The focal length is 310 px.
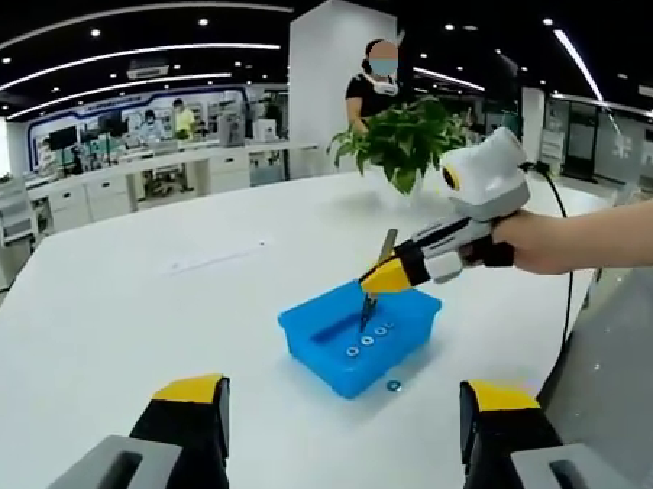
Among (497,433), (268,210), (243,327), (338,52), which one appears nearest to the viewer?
(497,433)

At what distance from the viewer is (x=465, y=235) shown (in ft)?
0.832

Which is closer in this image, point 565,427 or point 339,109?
point 565,427

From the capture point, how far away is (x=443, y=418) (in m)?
0.253

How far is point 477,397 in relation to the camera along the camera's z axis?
89mm

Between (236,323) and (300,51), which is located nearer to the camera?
(236,323)

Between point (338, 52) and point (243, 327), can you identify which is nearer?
point (243, 327)

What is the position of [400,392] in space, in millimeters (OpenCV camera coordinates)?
(76, 159, 293)

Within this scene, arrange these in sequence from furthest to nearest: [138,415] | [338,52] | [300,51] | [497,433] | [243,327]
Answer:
1. [300,51]
2. [338,52]
3. [243,327]
4. [138,415]
5. [497,433]

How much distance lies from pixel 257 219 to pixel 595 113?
233.65 inches

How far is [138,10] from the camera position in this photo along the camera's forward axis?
7.396 ft

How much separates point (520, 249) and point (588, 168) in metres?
5.924

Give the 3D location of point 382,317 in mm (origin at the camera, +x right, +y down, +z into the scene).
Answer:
(78, 102, 413)

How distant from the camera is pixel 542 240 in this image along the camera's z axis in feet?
0.744

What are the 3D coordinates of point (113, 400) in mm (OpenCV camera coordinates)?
(-252, 183, 259)

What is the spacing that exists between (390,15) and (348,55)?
0.825 metres

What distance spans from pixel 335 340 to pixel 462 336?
0.169 metres

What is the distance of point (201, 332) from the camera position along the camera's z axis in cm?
39.2

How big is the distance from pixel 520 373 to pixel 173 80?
6.161 m

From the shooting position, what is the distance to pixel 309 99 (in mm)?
3116

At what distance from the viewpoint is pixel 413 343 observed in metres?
0.340

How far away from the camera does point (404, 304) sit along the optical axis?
400mm

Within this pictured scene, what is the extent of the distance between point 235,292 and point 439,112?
0.701 metres
